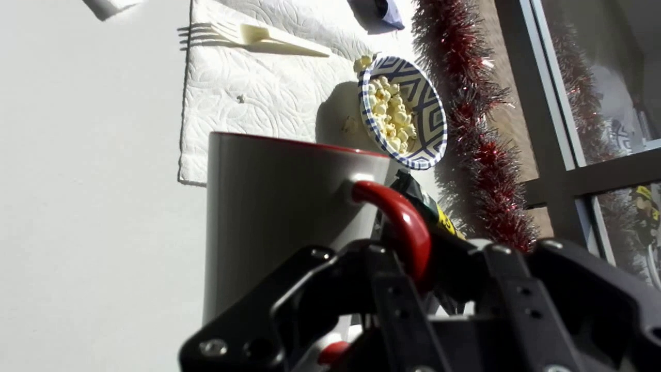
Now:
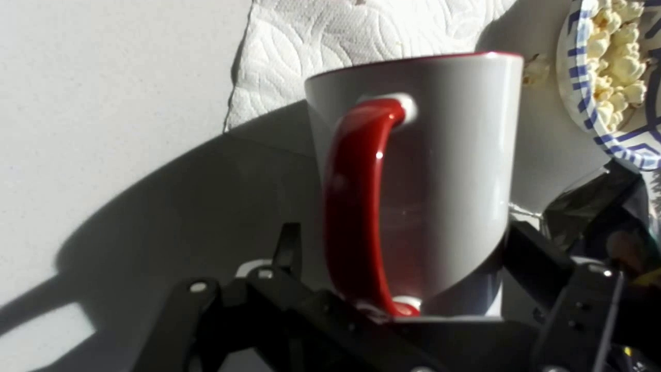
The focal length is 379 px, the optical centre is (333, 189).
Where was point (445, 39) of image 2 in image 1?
[296, 113]
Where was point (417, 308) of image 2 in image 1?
hidden
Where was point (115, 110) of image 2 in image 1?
[114, 174]
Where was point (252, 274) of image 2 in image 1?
on the gripper
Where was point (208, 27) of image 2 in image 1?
[161, 122]
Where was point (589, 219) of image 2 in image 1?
hidden
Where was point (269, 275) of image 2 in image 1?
on the gripper
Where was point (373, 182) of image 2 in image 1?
moved
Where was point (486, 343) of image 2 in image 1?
on the gripper
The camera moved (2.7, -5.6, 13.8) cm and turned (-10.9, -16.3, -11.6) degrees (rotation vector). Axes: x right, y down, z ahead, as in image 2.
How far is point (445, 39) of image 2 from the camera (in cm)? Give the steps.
In image 1: (296, 113)
Lens distortion: small
Without the rotation = (296, 113) rotated by (10.9, 16.3, 11.6) degrees = (431, 37)
Parallax in x = 431 − 445 = -14 px
Pixels from centre = 431 − 333 = 98 px
Depth = (focal length × move right − pixels from centre × move ahead) / parallax = (379 × 2.7 − 98 × 13.8) / (-14) = (1023.3 − 1352.4) / (-14) = -329.1 / (-14) = 23.5 cm
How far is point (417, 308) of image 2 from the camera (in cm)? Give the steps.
In image 1: hidden, so can't triangulate
Depth by eye ≈ 13.5 cm
